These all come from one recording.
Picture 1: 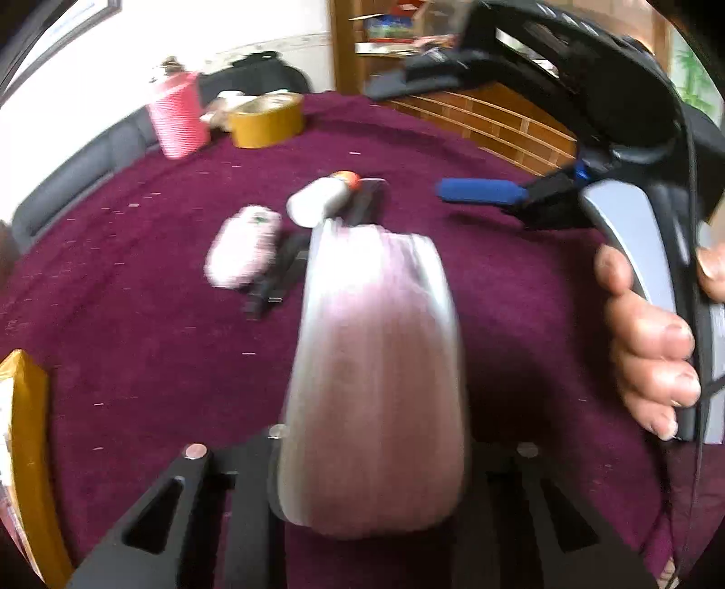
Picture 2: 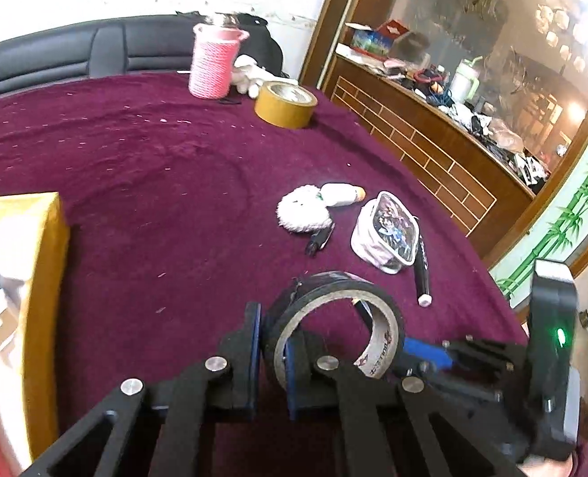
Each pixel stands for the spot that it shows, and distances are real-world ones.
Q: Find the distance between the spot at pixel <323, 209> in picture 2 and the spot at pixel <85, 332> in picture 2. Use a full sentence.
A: Between the spot at pixel <323, 209> in picture 2 and the spot at pixel <85, 332> in picture 2, the distance is 23 centimeters.
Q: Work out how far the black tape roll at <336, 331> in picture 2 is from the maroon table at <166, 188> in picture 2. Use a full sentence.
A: distance from the black tape roll at <336, 331> in picture 2 to the maroon table at <166, 188> in picture 2 is roughly 22 centimeters
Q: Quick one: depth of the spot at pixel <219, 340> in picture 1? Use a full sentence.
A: From the lens, the spot at pixel <219, 340> in picture 1 is about 14 centimeters away.
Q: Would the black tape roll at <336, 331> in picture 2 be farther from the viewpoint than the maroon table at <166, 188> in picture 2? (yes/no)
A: No
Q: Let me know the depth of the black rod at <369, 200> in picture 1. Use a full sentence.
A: From where the picture was taken, the black rod at <369, 200> in picture 1 is about 20 centimeters away.
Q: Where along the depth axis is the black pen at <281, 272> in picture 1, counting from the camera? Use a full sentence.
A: In camera coordinates, the black pen at <281, 272> in picture 1 has a depth of 16 centimeters.
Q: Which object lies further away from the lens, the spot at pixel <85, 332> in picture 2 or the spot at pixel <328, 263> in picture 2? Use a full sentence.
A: Of the spot at pixel <85, 332> in picture 2 and the spot at pixel <328, 263> in picture 2, the camera is farther from the spot at pixel <328, 263> in picture 2.
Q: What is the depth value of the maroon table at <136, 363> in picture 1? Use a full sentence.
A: From the lens, the maroon table at <136, 363> in picture 1 is about 13 centimeters away.
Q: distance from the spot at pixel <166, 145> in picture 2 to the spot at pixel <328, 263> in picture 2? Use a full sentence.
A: From the spot at pixel <166, 145> in picture 2 to the spot at pixel <328, 263> in picture 2 it is 25 centimeters.
